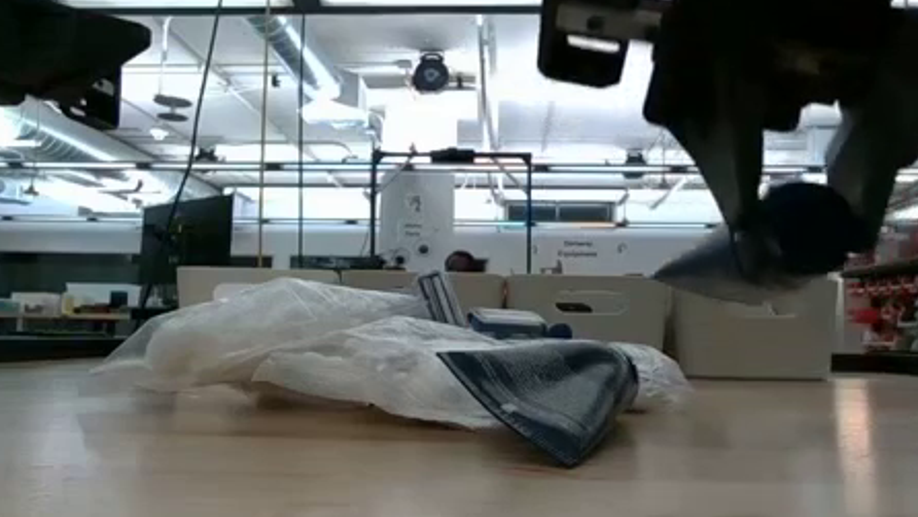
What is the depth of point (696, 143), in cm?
22.5
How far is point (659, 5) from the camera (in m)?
0.234
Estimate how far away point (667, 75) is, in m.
0.235
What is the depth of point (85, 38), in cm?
36.7
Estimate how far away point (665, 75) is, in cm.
23.5
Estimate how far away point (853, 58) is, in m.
0.228
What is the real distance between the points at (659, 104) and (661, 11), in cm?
3.2
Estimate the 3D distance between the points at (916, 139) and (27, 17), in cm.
42.9
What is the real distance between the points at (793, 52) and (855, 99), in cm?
3.1
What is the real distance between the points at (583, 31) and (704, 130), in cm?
6.0
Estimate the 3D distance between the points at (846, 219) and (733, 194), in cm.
3.3
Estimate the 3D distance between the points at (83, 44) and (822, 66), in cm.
36.4
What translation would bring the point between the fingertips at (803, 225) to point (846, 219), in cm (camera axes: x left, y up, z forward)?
-1.5, 0.2, 0.6
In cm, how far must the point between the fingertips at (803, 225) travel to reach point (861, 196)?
1.7
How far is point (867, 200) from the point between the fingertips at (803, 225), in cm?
1.8
